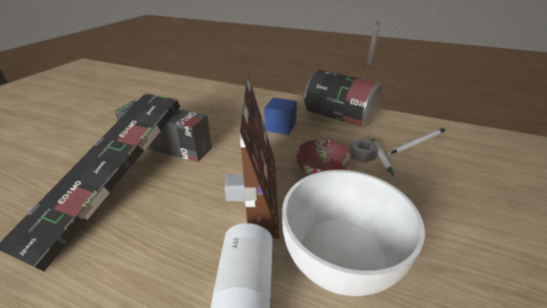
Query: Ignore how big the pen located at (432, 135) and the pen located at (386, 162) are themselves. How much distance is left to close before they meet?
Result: 0.6cm
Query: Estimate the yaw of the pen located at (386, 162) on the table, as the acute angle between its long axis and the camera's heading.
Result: 2°
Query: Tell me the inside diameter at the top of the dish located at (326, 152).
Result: 6.8cm
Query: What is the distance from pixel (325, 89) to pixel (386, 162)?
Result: 15.4cm
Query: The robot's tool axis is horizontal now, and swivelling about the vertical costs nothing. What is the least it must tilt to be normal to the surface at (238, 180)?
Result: 90°
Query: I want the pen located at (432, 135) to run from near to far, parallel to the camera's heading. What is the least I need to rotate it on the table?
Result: 59°
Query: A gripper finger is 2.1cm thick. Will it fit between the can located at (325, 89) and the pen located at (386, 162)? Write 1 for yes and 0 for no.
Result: 1
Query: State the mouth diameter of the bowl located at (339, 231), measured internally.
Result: 11.0cm
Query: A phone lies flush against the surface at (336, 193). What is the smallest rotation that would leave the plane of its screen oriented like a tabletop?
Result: 76°
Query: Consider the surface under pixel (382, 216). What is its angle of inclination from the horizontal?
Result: 69°
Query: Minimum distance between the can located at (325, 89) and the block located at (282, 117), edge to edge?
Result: 2.3cm
